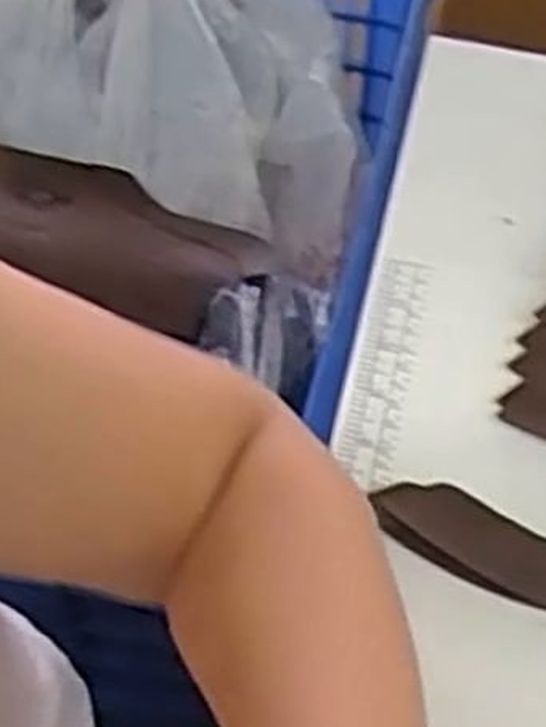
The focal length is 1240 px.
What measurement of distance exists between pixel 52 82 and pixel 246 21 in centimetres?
14.8

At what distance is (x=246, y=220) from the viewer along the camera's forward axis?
0.89 metres

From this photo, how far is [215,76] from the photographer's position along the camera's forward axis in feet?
3.00

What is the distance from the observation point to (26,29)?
92.9cm

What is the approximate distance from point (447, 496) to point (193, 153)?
483 mm

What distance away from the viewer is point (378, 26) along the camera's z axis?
108.1cm

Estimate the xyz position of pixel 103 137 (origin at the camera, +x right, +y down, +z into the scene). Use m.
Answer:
(-0.118, -0.158, 0.904)

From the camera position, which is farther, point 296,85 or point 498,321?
point 296,85

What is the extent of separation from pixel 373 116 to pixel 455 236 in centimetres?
61.9

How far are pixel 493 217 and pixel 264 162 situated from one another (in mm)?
390

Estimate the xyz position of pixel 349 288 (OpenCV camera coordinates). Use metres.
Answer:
(0.053, -0.051, 0.854)

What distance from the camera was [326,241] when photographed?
3.004 ft

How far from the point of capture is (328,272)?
0.91 meters

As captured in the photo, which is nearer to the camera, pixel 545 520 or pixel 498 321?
pixel 545 520

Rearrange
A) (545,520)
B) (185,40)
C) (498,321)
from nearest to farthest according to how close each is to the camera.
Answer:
(545,520) < (498,321) < (185,40)

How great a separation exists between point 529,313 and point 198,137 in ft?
1.41

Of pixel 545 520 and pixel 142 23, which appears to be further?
pixel 142 23

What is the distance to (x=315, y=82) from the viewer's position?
3.045 ft

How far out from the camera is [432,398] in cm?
51.0

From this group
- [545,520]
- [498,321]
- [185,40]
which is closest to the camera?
[545,520]

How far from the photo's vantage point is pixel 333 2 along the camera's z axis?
1.07 m

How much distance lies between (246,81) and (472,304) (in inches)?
17.84

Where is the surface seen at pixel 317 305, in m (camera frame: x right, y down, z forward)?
(0.030, -0.038, 0.838)
